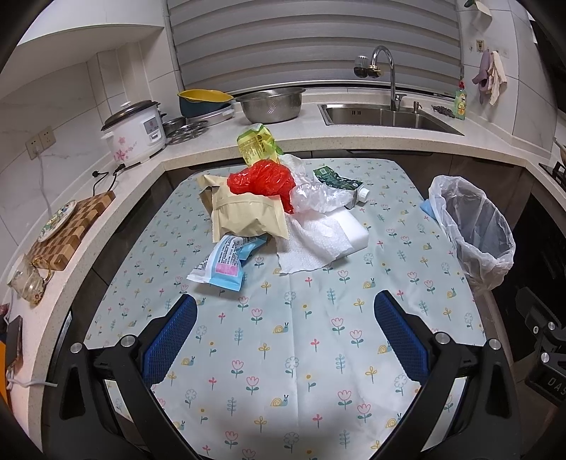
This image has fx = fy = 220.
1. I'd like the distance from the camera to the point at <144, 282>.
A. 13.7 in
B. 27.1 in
A
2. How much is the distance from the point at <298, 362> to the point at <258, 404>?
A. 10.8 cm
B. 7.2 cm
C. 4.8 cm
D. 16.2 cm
B
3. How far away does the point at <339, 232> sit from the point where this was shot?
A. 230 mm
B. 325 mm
B
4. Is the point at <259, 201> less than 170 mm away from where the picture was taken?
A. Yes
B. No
B
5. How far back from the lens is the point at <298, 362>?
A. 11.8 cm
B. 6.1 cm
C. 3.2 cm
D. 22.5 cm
D
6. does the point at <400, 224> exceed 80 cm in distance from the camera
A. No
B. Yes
A
